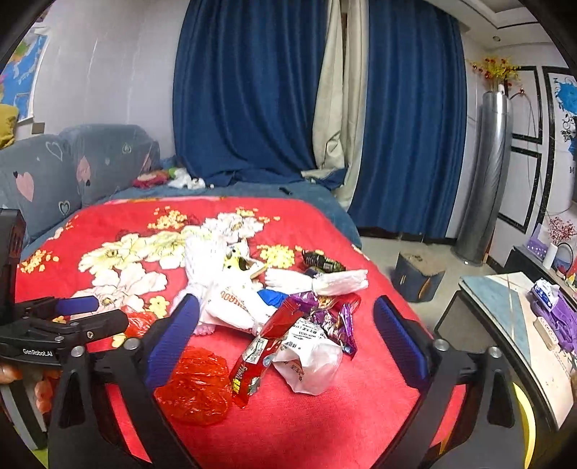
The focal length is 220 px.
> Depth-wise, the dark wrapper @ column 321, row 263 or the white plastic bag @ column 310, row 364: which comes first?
Closer: the white plastic bag
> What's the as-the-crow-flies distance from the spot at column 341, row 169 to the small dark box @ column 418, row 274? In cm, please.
Roughly 92.5 centimetres.
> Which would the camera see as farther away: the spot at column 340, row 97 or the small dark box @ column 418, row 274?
Looks like the spot at column 340, row 97.
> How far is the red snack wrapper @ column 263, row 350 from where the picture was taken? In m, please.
Estimated at 0.156 metres.
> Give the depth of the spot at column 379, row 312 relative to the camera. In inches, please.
About 4.2 inches from the camera.
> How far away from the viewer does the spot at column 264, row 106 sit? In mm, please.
1490 millimetres from the camera.
